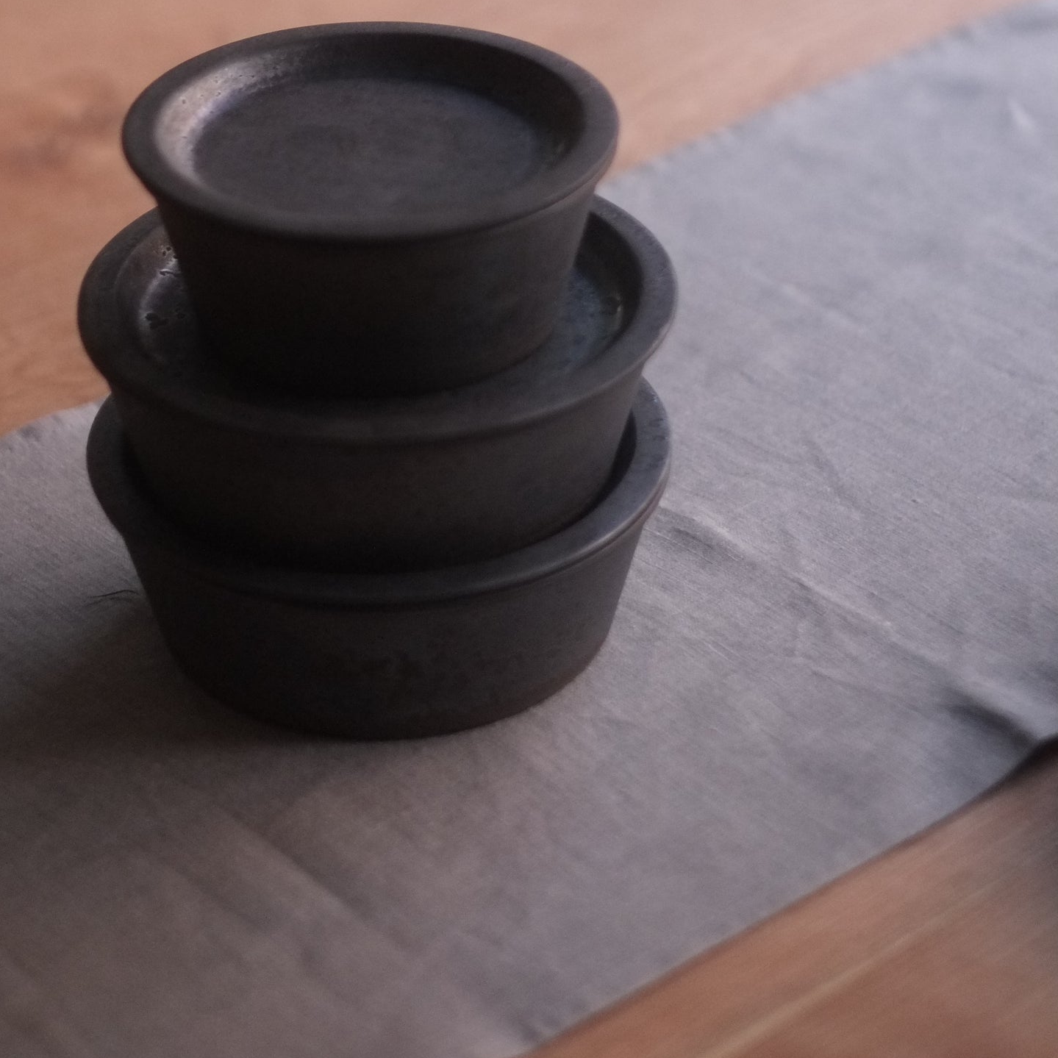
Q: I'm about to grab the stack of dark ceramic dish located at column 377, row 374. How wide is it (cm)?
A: It's about 11.6 centimetres across.
